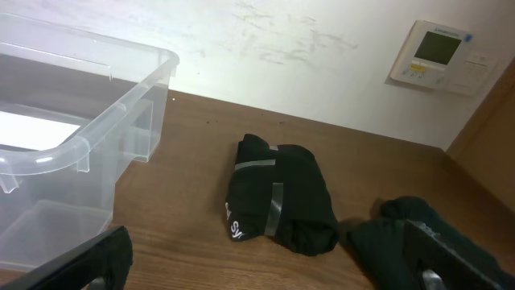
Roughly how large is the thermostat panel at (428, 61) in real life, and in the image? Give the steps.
Real span ≈ 12.5 cm
Edge pixels: (421, 85), (440, 25)
Span in pixels = sqrt((440 - 421)^2 + (85 - 25)^2) = 63 px
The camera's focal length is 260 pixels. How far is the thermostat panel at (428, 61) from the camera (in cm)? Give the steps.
Depth = focal length * real span / span in pixels = 260 * 12.5 / 63 = 51.6 cm
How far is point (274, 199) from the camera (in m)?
0.29
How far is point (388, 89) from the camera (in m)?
0.60
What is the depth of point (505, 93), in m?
0.58
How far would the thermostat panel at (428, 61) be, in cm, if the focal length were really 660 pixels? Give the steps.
Depth = focal length * real span / span in pixels = 660 * 12.5 / 63 = 131.0 cm
